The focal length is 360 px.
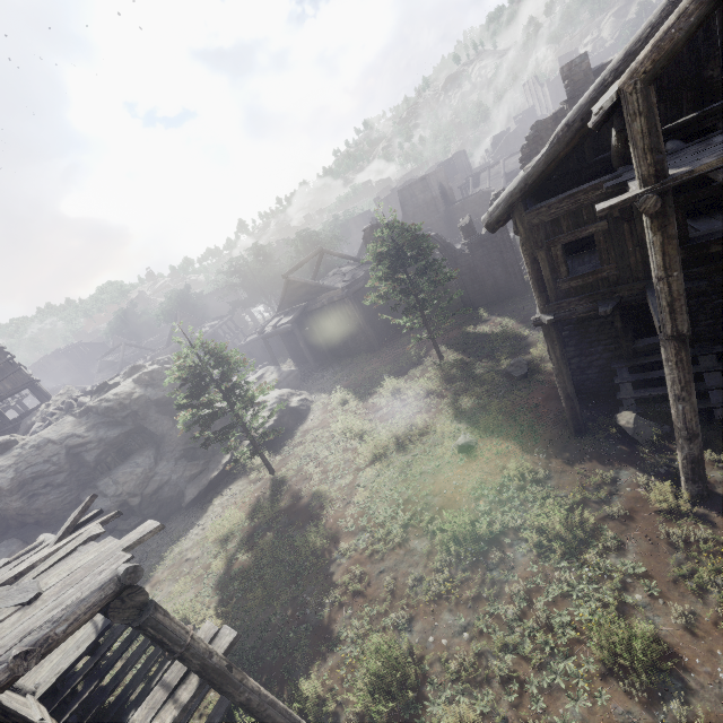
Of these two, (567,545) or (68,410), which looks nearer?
(567,545)

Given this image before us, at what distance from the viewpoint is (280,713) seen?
7164 mm

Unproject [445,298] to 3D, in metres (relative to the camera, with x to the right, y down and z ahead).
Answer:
(7.48, -5.57, 32.12)

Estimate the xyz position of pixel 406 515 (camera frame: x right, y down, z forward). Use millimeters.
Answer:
(1460, 5045, 11828)

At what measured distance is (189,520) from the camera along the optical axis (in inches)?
684

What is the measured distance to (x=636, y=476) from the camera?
9664 millimetres

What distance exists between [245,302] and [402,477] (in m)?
47.5

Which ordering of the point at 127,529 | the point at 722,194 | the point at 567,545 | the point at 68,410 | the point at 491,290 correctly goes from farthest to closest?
the point at 491,290 > the point at 68,410 > the point at 127,529 > the point at 722,194 > the point at 567,545

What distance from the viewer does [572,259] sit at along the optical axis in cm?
1313

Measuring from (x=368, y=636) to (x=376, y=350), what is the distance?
20.4 m

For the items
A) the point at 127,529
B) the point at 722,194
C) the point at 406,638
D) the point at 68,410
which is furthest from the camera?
the point at 68,410

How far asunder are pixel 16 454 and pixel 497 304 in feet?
97.4

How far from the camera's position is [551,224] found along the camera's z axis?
916cm

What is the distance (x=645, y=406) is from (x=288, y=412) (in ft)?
57.3

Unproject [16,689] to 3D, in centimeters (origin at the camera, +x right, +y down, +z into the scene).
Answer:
(-740, 704, 775)

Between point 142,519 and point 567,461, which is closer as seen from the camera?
point 567,461

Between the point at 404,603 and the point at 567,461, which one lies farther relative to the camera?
the point at 567,461

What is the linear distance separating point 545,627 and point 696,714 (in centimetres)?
236

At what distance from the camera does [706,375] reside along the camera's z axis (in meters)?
10.6

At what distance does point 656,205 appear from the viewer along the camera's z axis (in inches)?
234

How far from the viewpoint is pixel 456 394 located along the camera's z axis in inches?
680

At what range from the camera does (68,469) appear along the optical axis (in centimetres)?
1867

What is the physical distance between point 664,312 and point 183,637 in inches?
414
